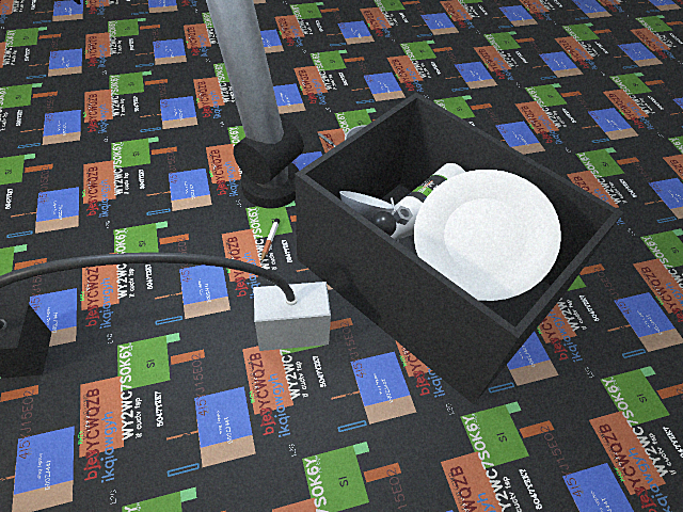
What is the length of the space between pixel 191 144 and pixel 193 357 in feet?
1.692

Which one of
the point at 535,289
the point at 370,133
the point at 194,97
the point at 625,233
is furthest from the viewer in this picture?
the point at 194,97

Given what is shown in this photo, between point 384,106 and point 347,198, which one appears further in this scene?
point 384,106

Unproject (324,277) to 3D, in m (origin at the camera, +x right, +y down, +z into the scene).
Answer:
(-0.030, 0.039, 0.947)

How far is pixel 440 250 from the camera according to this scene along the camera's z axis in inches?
31.73

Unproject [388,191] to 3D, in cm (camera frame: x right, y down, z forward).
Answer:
(9.8, -13.3, 109.3)

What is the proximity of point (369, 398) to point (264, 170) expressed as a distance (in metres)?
0.448

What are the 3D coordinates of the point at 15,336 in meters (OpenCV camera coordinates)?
(-0.468, 0.116, 0.759)

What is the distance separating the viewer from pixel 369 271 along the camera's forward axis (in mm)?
821

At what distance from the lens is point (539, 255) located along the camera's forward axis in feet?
2.530

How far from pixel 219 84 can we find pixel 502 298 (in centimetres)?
88.9

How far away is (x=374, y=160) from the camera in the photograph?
959 millimetres

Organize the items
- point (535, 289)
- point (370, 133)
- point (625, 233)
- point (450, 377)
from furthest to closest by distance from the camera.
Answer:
point (625, 233) > point (535, 289) > point (370, 133) > point (450, 377)

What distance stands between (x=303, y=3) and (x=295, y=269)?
3.116 feet

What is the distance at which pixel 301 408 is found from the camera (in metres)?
0.815

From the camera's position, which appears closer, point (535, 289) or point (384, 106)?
point (535, 289)

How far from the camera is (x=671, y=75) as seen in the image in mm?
1417

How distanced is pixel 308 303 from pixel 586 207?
1.499ft

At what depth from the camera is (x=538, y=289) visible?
0.969 meters

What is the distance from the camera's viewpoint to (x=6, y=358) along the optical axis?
0.772 m

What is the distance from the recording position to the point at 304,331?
0.833m

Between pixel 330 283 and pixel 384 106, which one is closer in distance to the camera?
pixel 330 283

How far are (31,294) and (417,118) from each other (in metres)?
0.747
